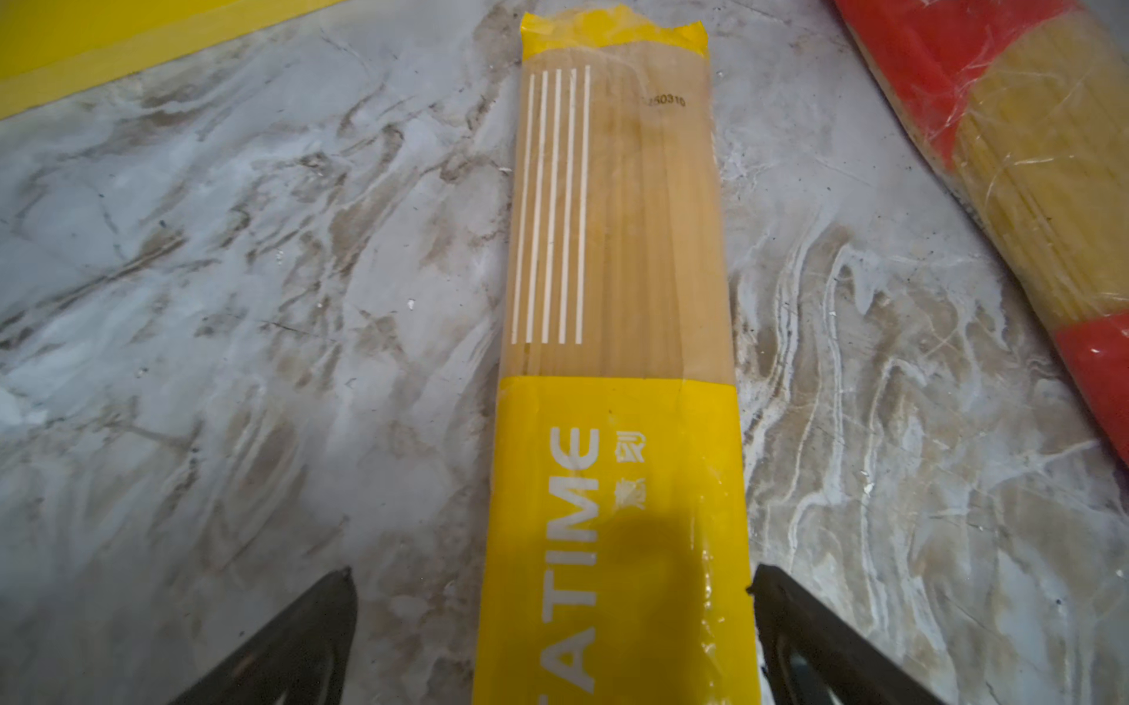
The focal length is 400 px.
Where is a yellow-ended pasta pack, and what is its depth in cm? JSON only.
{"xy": [617, 608], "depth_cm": 11.6}
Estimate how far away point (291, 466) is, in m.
0.145
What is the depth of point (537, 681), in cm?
11.2
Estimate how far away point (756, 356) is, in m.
0.160
